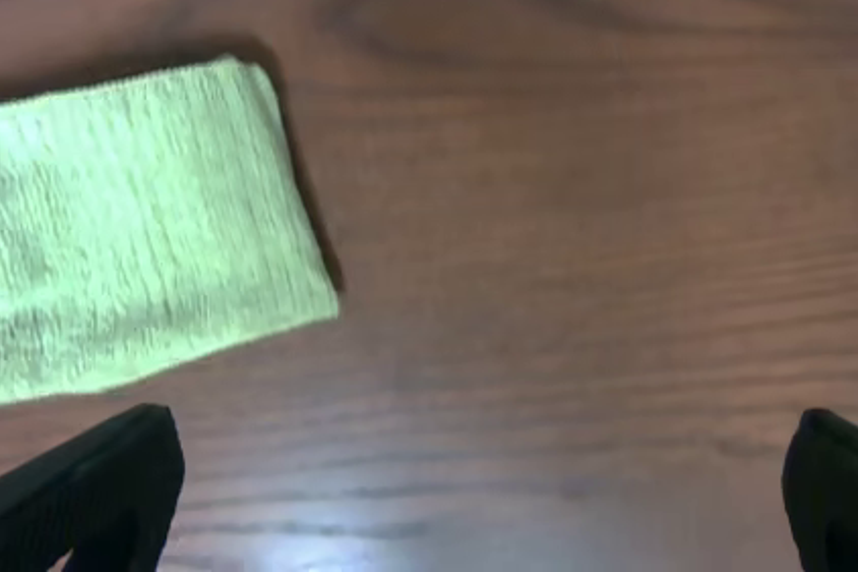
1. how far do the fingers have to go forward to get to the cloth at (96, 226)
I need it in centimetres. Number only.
17
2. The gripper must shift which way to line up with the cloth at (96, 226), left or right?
left
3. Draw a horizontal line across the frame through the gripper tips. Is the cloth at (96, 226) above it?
yes
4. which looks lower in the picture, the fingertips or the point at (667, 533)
the point at (667, 533)
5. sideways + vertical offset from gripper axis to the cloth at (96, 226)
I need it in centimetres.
16 to the left, 6 down
